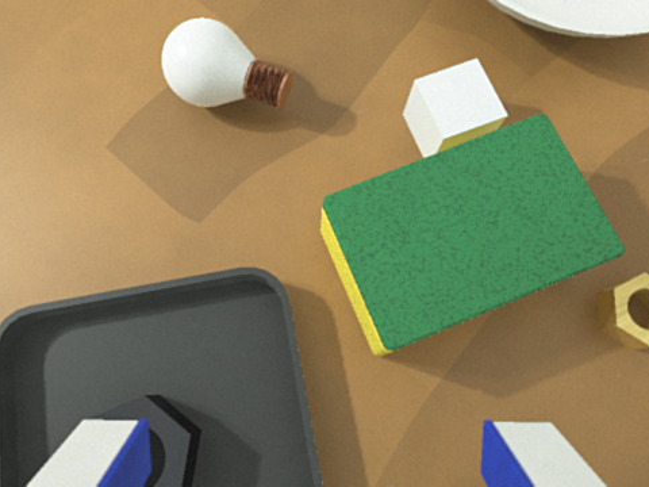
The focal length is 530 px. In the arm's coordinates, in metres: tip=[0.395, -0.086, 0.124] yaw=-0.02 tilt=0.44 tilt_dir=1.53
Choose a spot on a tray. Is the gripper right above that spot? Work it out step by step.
Tray: pixel (165, 353)
Spot straight below the gripper: (312, 421)
Error right in the picture ≈ -0.060 m
Error up in the picture ≈ 0.026 m
Picture right, in the arm's axes = (cos(yaw), sin(yaw)) = (cos(-0.02), sin(-0.02)) = (1.000, -0.020)
Picture up, in the arm's axes = (-sin(yaw), cos(yaw)) = (0.020, 1.000)
Move = error right × picture right + error up × picture up = -0.060 × (1.000, -0.020) + 0.026 × (0.020, 1.000) = (-0.059, 0.027) m
Goal = tip + move = (0.395, -0.086) + (-0.059, 0.027) = (0.336, -0.059) m
Length of the move = √((-0.059)² + 0.027²) = 0.065 m
Lined up (within 0.02 m)? 0.065 ≥ 0.02, so no
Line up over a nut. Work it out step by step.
Nut: pixel (171, 432)
Spot straight below the gripper: (312, 421)
Error right in the picture ≈ -0.050 m
Error up in the picture ≈ -0.002 m
Picture right, in the arm's axes = (cos(yaw), sin(yaw)) = (cos(-0.02), sin(-0.02)) = (1.000, -0.020)
Picture up, in the arm's axes = (-sin(yaw), cos(yaw)) = (0.020, 1.000)
Move = error right × picture right + error up × picture up = -0.050 × (1.000, -0.020) + (-0.002) × (0.020, 1.000) = (-0.050, -0.001) m
Goal = tip + move = (0.395, -0.086) + (-0.050, -0.001) = (0.345, -0.087) m
Length of the move = √((-0.050)² + (-0.001)²) = 0.050 m
Lined up before the move (within 0.02 m)? 0.050 ≥ 0.02, so no
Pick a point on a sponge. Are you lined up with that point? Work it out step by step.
Sponge: pixel (464, 233)
Spot straight below the gripper: (312, 421)
Error right in the picture ≈ 0.055 m
Error up in the picture ≈ 0.067 m
Picture right, in the arm's axes = (cos(yaw), sin(yaw)) = (cos(-0.02), sin(-0.02)) = (1.000, -0.020)
Picture up, in the arm's axes = (-sin(yaw), cos(yaw)) = (0.020, 1.000)
Move = error right × picture right + error up × picture up = 0.055 × (1.000, -0.020) + 0.067 × (0.020, 1.000) = (0.056, 0.066) m
Goal = tip + move = (0.395, -0.086) + (0.056, 0.066) = (0.451, -0.020) m
Length of the move = √(0.056² + 0.066²) = 0.087 m
Lined up (within 0.02 m)? 0.087 ≥ 0.02, so no
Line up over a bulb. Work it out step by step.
Bulb: pixel (219, 68)
Spot straight below the gripper: (312, 421)
Error right in the picture ≈ -0.039 m
Error up in the picture ≈ 0.141 m
Picture right, in the arm's axes = (cos(yaw), sin(yaw)) = (cos(-0.02), sin(-0.02)) = (1.000, -0.020)
Picture up, in the arm's axes = (-sin(yaw), cos(yaw)) = (0.020, 1.000)
Move = error right × picture right + error up × picture up = -0.039 × (1.000, -0.020) + 0.141 × (0.020, 1.000) = (-0.036, 0.142) m
Goal = tip + move = (0.395, -0.086) + (-0.036, 0.142) = (0.359, 0.056) m
Length of the move = √((-0.036)² + 0.142²) = 0.146 m
Lined up before the move (within 0.02 m)? 0.146 ≥ 0.02, so no
